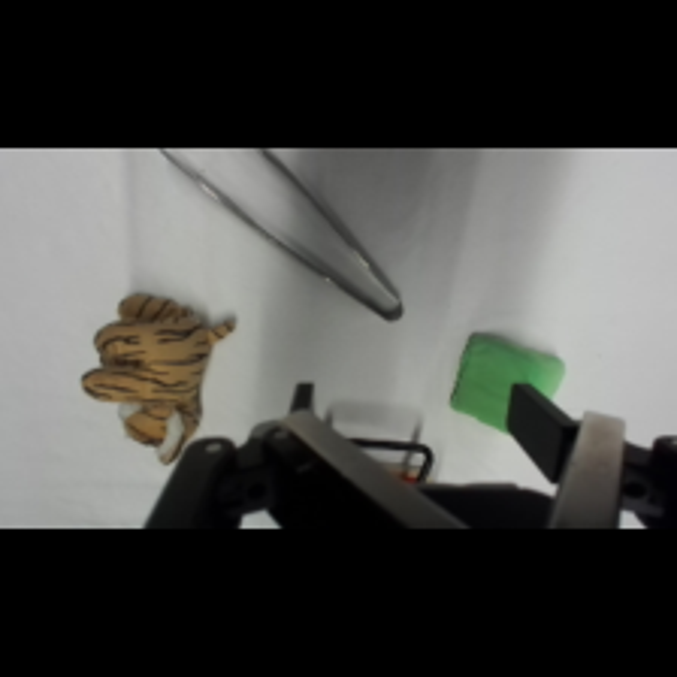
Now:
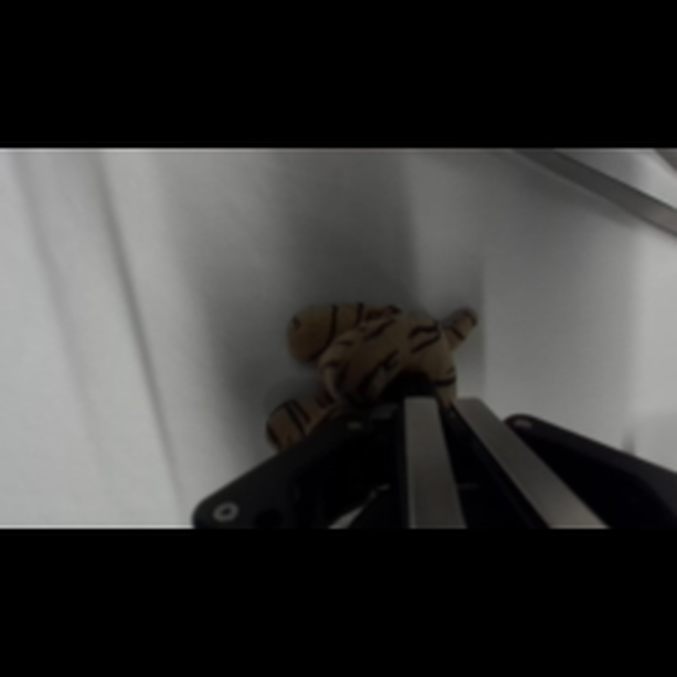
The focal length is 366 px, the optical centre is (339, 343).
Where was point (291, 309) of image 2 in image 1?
[132, 293]
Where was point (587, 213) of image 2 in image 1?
[315, 279]
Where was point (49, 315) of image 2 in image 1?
out of view
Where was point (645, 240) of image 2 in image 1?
[347, 302]
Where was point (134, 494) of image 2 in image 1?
[20, 378]
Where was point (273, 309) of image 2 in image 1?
[121, 291]
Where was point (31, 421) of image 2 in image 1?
out of view
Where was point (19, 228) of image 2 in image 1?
out of view
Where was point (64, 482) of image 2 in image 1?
out of view
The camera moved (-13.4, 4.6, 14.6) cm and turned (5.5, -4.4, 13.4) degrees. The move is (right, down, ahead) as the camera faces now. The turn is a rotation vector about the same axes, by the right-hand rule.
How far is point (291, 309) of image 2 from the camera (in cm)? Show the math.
Match in image 1: (132, 293)
Lens distortion: small
Without the rotation = (132, 293) rotated by (-5.5, 4.4, -13.4) degrees = (166, 373)
Shift in x = 166 − 291 = -125 px
Pixels from centre = 166 − 339 = -173 px
Depth = (focal length × move right − pixels from centre × move ahead) / shift = (366 × (-13.4) − (-173) × 14.6) / (-125) = (-4904.4 − (-2525.8)) / (-125) = -2378.6 / (-125) = 19.0 cm
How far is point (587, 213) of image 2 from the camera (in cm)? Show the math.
Match in image 1: (315, 279)
Lens distortion: small
Without the rotation = (315, 279) rotated by (-5.5, 4.4, -13.4) degrees = (333, 318)
Shift in x = 333 − 587 = -254 px
Pixels from centre = 333 − 339 = -6 px
Depth = (focal length × move right − pixels from centre × move ahead) / shift = (366 × (-13.4) − (-6) × 14.6) / (-254) = (-4904.4 − (-87.6)) / (-254) = -4816.8 / (-254) = 19.0 cm
